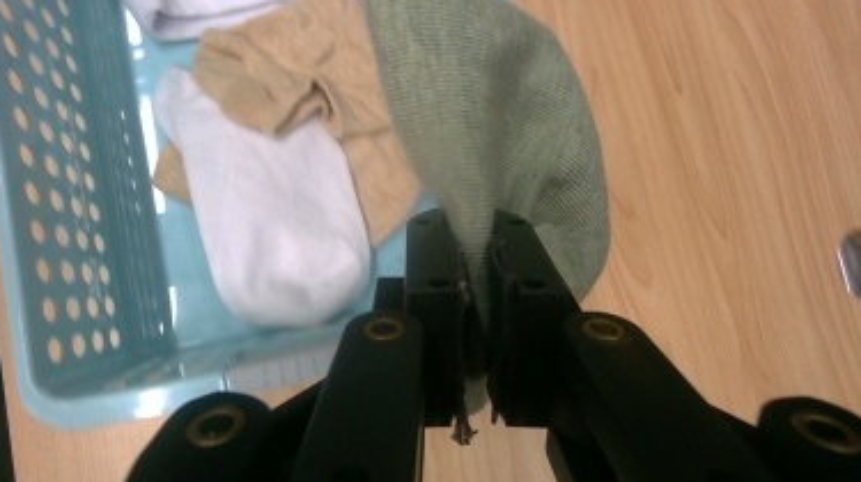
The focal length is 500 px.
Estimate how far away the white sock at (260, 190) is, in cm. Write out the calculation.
Actual size ~ 7.9 cm
Edge pixels: (195, 214), (345, 161)
Size in the image = sqrt((345 - 195)**2 + (214 - 161)**2) = 159 px
Depth = focal length * actual size / size in the image = 500 * 7.9 / 159 = 24.8 cm
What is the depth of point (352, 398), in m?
0.06
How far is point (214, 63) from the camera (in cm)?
26.1
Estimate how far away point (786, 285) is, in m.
0.33
